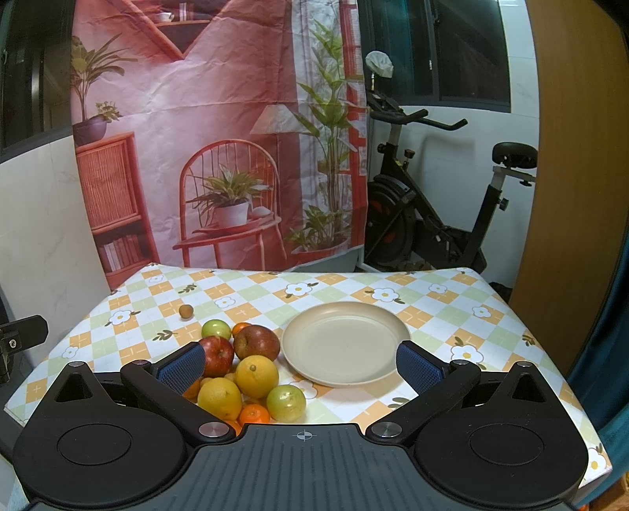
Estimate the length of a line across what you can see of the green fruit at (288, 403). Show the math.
Actual size ≈ 4.6 cm
Opposite edges: (266, 403), (306, 403)
Apparent size = 306 - 266 = 40 px
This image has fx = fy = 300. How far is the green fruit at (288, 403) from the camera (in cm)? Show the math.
Depth = focal length · actual size / apparent size = 300 · 4.6 / 40 = 34.5 cm
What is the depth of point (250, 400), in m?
0.36
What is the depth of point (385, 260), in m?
1.58
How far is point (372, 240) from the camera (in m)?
1.59
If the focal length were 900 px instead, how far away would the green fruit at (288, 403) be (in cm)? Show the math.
Depth = focal length · actual size / apparent size = 900 · 4.6 / 40 = 103.5 cm
